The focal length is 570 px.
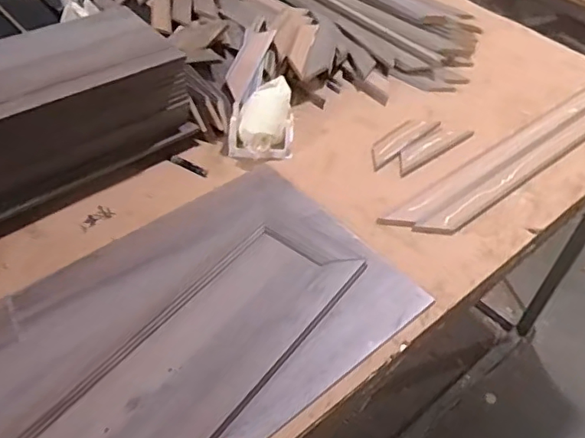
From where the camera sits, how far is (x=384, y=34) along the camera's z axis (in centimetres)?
122.4

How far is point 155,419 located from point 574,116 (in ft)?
3.00

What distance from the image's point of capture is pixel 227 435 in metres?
0.62

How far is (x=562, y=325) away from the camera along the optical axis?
1.77 m

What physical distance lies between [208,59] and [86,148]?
32.6 cm

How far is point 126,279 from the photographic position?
769 mm

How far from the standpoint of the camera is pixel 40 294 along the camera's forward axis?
0.74m

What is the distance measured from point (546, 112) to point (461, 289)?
0.49 meters

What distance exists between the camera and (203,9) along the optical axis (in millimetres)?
1253

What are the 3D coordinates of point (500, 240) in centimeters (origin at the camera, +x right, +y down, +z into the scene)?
(31.4, 3.3, 85.7)

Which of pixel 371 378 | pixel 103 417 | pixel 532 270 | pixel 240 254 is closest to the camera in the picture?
pixel 103 417

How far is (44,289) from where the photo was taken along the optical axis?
74.5 centimetres

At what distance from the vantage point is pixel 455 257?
2.738 ft

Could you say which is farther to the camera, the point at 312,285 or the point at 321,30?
the point at 321,30

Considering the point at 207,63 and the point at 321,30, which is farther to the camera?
the point at 321,30

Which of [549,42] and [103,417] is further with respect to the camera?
[549,42]

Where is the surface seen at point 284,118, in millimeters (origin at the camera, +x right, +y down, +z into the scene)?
(-14, -170, 957)

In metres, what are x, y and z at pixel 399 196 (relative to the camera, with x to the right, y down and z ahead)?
(0.173, -0.037, 0.920)

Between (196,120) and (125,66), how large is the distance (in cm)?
17.3

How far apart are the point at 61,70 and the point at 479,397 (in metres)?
1.28

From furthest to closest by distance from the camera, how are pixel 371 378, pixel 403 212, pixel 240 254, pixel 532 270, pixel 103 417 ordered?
pixel 532 270 → pixel 403 212 → pixel 240 254 → pixel 371 378 → pixel 103 417

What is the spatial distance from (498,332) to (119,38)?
1363 millimetres

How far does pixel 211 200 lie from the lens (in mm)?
882
